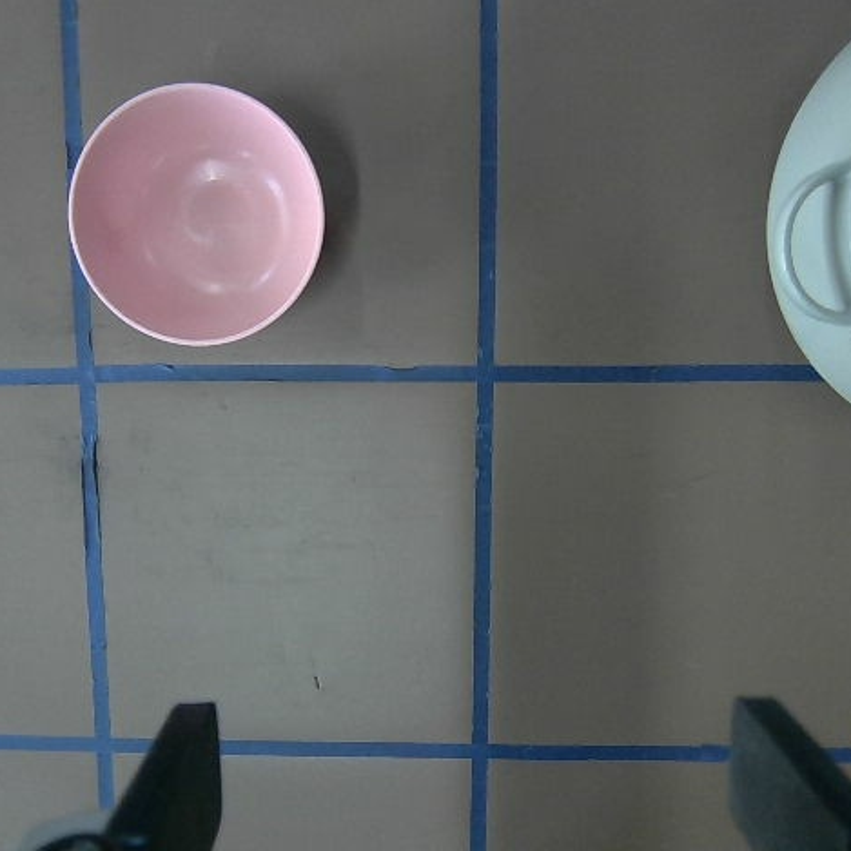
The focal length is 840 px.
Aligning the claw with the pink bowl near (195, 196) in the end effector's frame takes 5.2 in to the left and 5.9 in up.
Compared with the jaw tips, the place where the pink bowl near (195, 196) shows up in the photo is higher.
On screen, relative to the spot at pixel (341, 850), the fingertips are higher.
